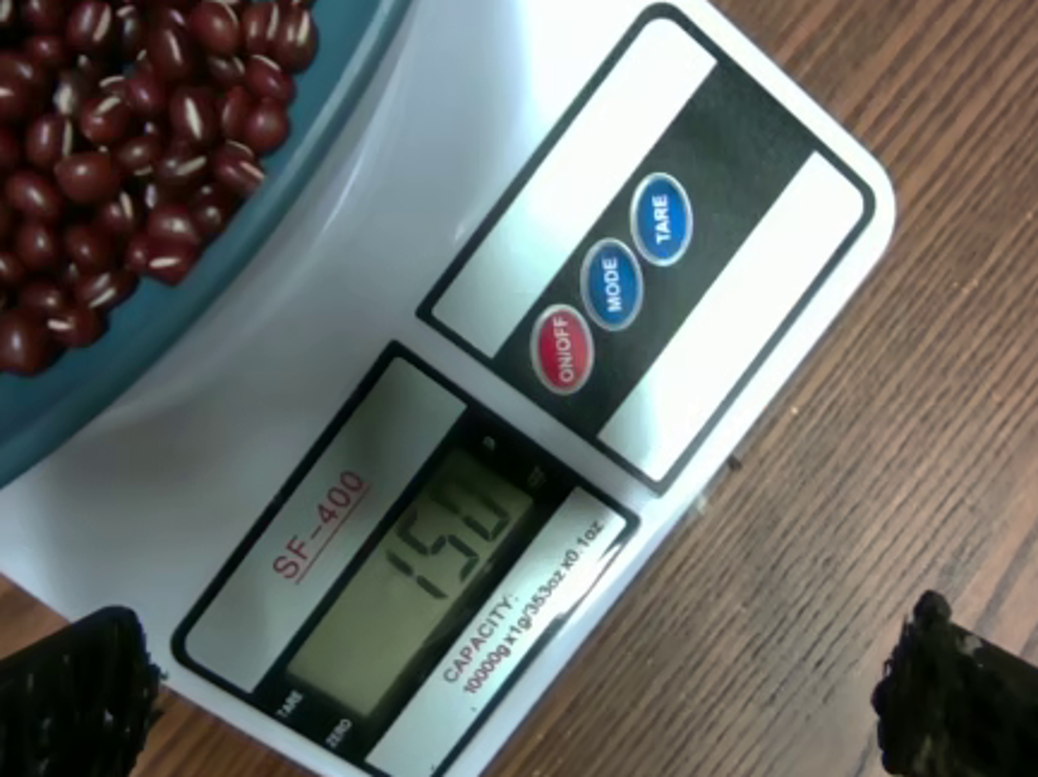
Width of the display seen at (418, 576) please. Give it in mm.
19 mm
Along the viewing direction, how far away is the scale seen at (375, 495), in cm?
13.6 cm
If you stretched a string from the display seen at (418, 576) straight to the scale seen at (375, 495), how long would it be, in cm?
1.7 cm
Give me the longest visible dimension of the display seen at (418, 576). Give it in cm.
5.0 cm
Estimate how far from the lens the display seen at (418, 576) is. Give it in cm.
14.0 cm
